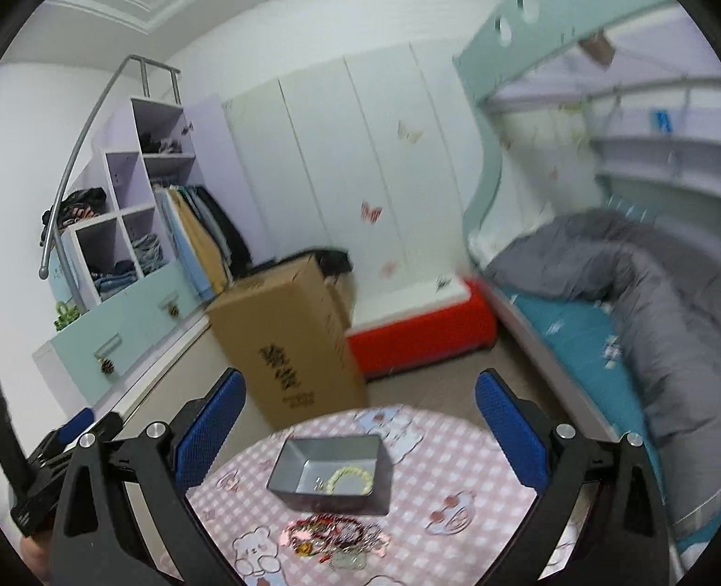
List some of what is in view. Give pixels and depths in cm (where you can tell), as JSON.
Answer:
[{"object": "pale-green bead bracelet", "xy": [350, 480]}, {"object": "grey metal tray", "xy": [286, 470], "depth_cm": 33.5}]

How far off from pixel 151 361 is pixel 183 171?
116.0 centimetres

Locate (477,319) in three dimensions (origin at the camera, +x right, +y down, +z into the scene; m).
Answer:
(0.602, 0.135, 1.382)

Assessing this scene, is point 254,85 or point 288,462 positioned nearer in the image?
point 288,462

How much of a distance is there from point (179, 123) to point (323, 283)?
135.4 centimetres

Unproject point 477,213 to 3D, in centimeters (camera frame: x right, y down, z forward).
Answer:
(66.7, -45.6, 150.1)

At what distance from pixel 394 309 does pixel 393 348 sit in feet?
0.658

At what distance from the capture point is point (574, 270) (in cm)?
89.4

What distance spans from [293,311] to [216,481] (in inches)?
26.99

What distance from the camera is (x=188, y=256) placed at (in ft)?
3.585

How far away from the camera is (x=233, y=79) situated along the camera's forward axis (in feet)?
4.076

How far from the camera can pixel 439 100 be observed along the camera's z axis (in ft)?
4.207

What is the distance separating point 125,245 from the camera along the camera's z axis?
31.78 inches

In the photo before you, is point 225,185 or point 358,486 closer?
point 358,486

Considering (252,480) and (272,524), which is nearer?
(272,524)

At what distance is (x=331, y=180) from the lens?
1492 millimetres

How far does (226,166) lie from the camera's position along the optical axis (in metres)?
1.386

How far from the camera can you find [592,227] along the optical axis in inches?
40.95
